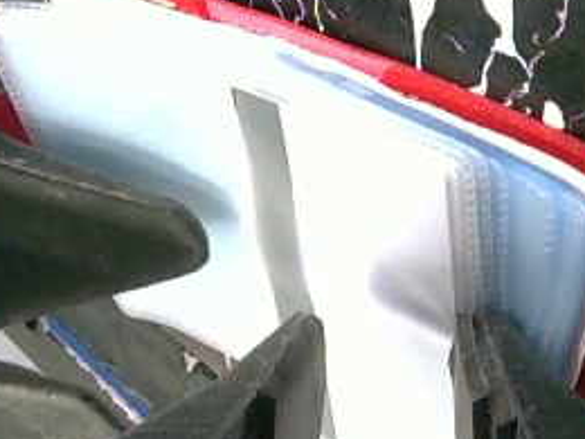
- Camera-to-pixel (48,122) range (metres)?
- 0.205 m
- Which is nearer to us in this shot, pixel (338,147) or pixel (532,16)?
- Pixel (532,16)
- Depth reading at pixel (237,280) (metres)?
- 0.197 m
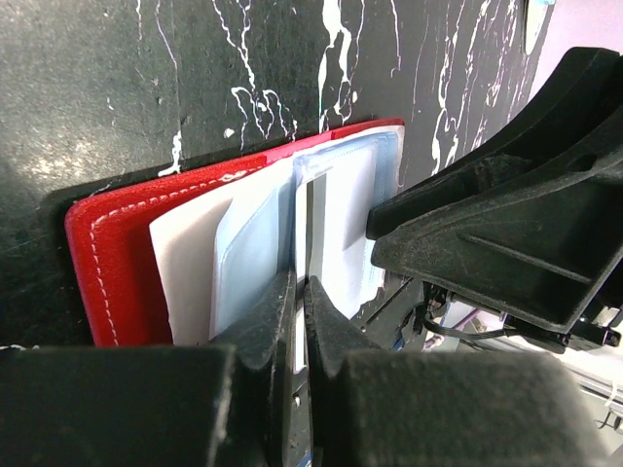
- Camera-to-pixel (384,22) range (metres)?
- 0.162 m
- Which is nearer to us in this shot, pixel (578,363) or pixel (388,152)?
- Pixel (388,152)
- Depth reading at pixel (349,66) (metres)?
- 0.151 m
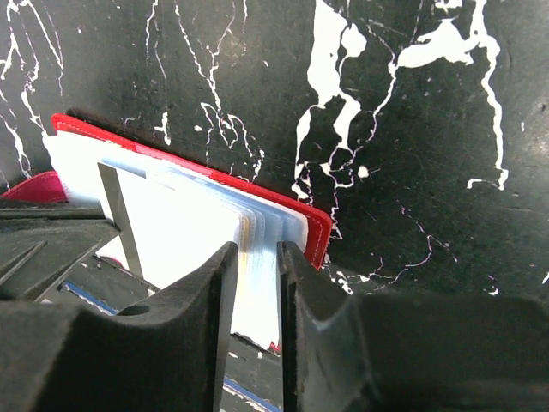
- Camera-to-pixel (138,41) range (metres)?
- 0.135 m
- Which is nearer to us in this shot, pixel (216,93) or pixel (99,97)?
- Pixel (216,93)
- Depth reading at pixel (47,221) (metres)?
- 0.176 m
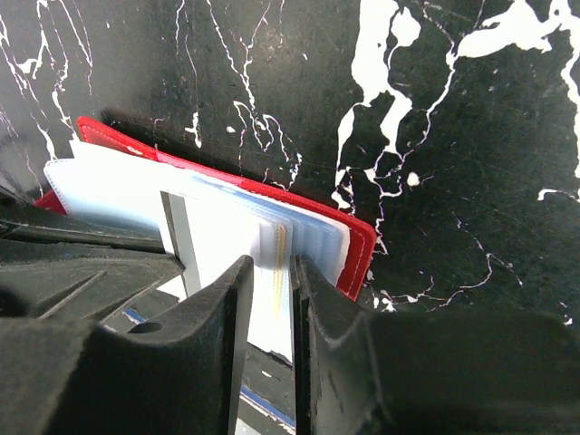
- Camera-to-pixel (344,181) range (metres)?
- 0.126 m
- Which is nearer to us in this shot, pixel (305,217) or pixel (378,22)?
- Pixel (378,22)
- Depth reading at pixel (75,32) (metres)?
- 0.157 m
